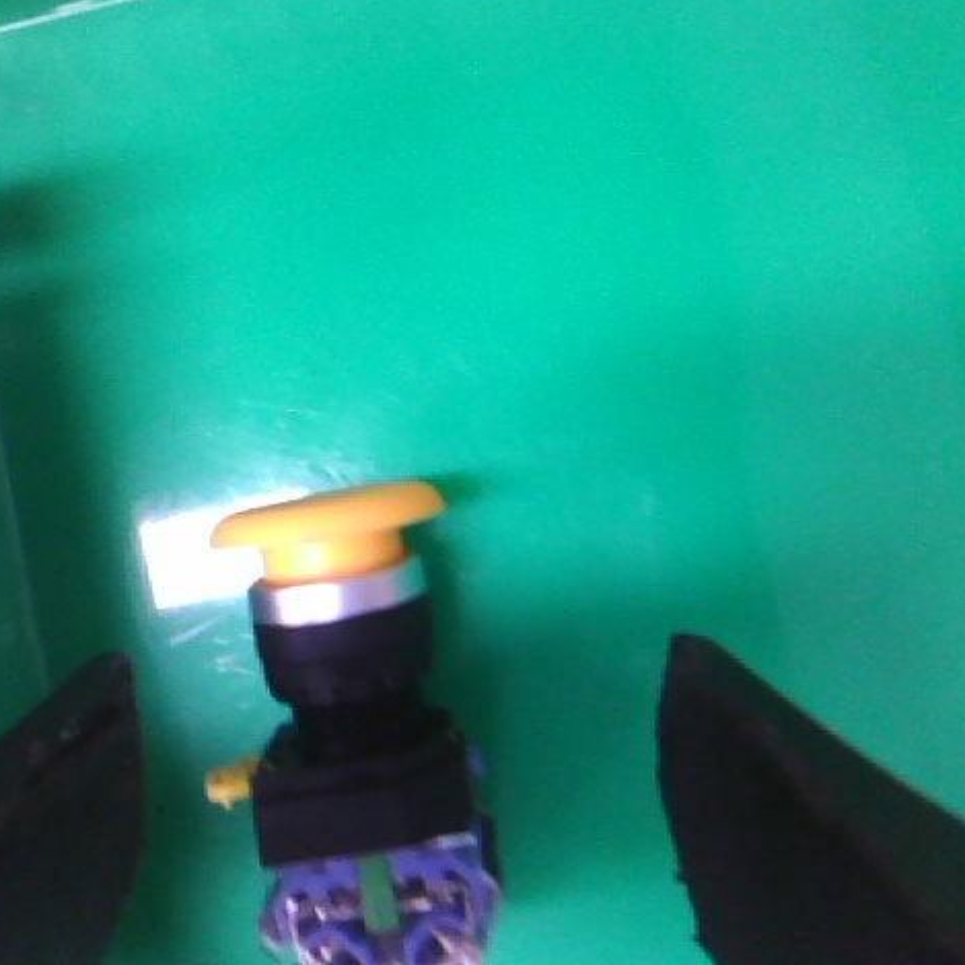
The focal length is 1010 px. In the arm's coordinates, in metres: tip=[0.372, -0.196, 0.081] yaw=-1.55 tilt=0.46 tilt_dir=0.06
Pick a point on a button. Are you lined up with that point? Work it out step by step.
Button: pixel (352, 677)
Where the gripper would land: (423, 679)
Gap right in the image ≈ -0.011 m
Gap up in the image ≈ 0.001 m
Image right, in the arm's axes = (cos(yaw), sin(yaw)) = (cos(-1.55), sin(-1.55)) = (0.021, -1.000)
Image up, in the arm's axes = (-sin(yaw), cos(yaw)) = (1.000, 0.021)
Move = gap right × image right + gap up × image up = -0.011 × (0.021, -1.000) + 0.001 × (1.000, 0.021) = (0.001, 0.011) m
New position = tip + move = (0.372, -0.196) + (0.001, 0.011) = (0.373, -0.185) m
Distance to move = √(0.001² + 0.011²) = 0.011 m
Lined up (within 0.02 m)? 0.011 < 0.02, so yes
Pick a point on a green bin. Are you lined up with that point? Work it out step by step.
Green bin: pixel (667, 287)
Where the gripper would land: (423, 679)
Gap right in the image ≈ 0.046 m
Gap up in the image ≈ 0.067 m
Image right, in the arm's axes = (cos(yaw), sin(yaw)) = (cos(-1.55), sin(-1.55)) = (0.021, -1.000)
Image up, in the arm's axes = (-sin(yaw), cos(yaw)) = (1.000, 0.021)
Move = gap right × image right + gap up × image up = 0.046 × (0.021, -1.000) + 0.067 × (1.000, 0.021) = (0.068, -0.045) m
New position = tip + move = (0.372, -0.196) + (0.068, -0.045) = (0.440, -0.241) m
Distance to move = √(0.068² + (-0.045)²) = 0.082 m
Lined up (within 0.02 m)? 0.082 ≥ 0.02, so no
